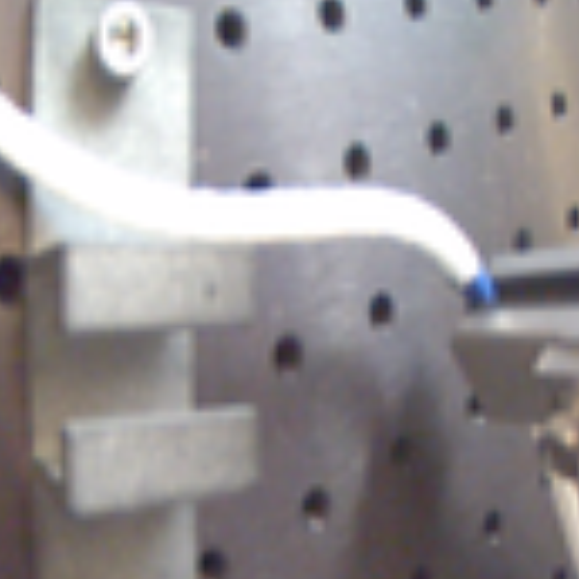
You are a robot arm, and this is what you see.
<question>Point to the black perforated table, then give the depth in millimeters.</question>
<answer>column 306, row 575, 140mm</answer>
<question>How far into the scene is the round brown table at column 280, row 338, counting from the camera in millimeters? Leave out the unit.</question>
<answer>Not in this picture.</answer>
